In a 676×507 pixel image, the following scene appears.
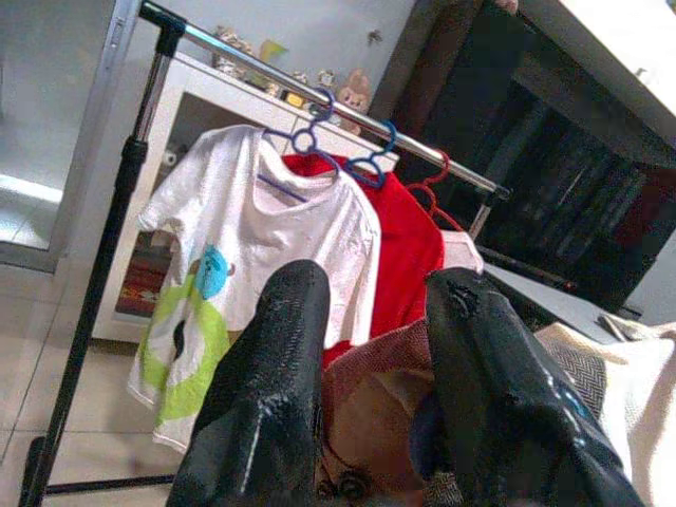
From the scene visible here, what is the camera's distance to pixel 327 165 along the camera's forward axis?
72.5 centimetres

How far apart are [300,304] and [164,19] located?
607mm

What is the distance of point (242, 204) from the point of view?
0.72 meters

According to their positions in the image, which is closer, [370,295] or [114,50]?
[370,295]

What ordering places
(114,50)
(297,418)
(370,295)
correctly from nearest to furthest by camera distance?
(297,418) < (370,295) < (114,50)

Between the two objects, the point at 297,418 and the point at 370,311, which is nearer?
the point at 297,418

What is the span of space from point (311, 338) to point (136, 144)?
1.987 feet

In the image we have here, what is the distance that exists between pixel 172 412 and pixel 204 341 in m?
0.15

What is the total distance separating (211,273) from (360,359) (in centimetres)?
66.1

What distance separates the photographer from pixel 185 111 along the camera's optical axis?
1073 millimetres

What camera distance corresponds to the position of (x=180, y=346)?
2.502 ft

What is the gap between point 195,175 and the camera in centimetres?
71.7

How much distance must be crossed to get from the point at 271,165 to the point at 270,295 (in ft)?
2.14

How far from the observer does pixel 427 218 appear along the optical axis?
2.421 ft

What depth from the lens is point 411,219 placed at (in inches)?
29.10

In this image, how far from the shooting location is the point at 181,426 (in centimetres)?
77.7

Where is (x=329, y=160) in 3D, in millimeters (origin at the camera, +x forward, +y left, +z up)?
(679, 19, 150)

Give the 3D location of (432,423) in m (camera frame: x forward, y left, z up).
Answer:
(0.096, -0.020, -0.038)

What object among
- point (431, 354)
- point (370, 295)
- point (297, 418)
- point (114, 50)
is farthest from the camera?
point (114, 50)

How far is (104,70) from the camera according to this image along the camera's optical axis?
1.26m

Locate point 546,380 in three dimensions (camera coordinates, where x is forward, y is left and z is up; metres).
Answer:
(0.062, -0.030, -0.018)

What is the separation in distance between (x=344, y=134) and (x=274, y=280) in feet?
3.91

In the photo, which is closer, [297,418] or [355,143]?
[297,418]
